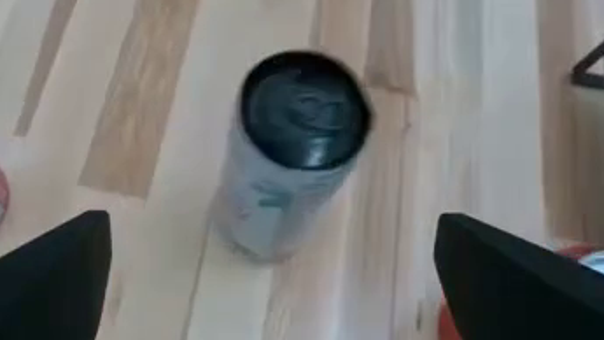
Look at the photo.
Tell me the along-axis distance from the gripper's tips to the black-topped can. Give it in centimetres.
12.0 centimeters along the approach axis.
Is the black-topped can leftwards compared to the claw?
nope
